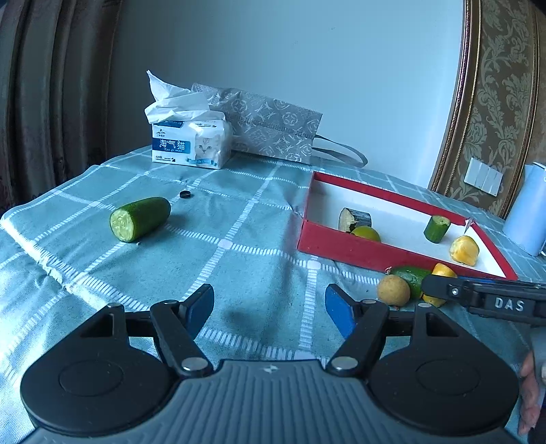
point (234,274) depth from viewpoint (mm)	208
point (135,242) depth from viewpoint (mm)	216
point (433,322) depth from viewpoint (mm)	78
